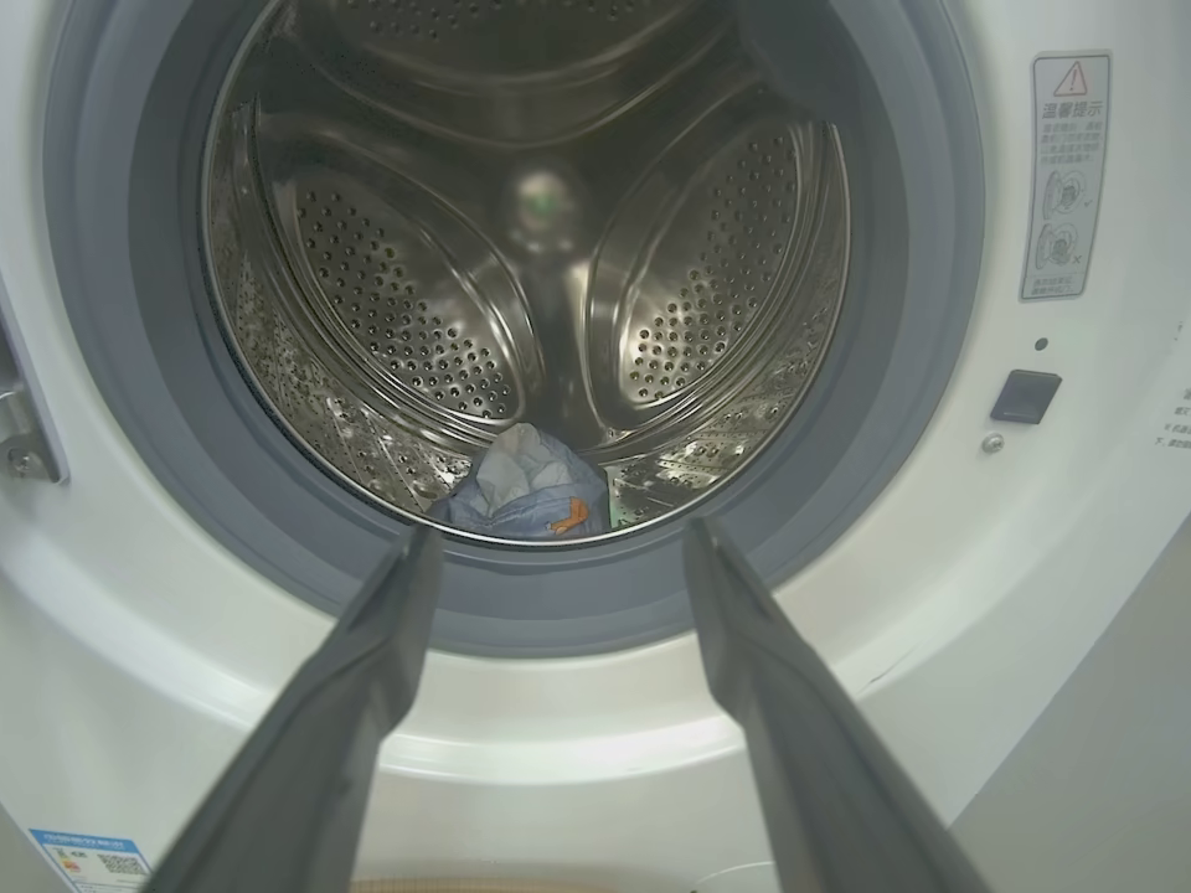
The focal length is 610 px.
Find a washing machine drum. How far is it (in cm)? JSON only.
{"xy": [443, 221], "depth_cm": 51.0}
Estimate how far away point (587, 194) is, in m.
0.494
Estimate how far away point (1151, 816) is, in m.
0.559
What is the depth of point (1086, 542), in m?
0.252
